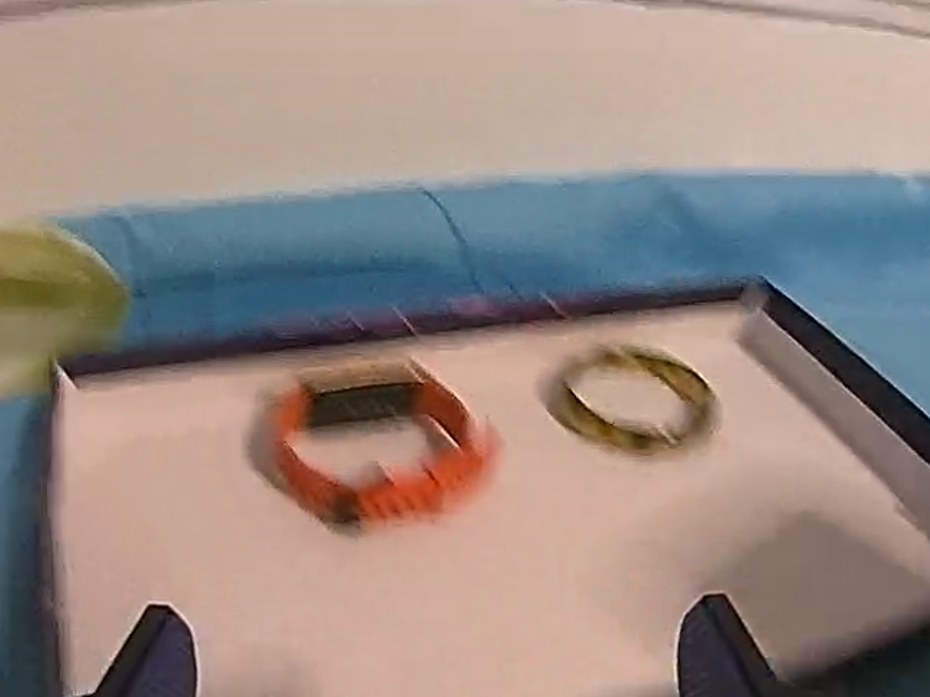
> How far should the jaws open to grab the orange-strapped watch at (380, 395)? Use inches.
2.8 inches
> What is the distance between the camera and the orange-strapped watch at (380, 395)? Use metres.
Its depth is about 0.312 metres.
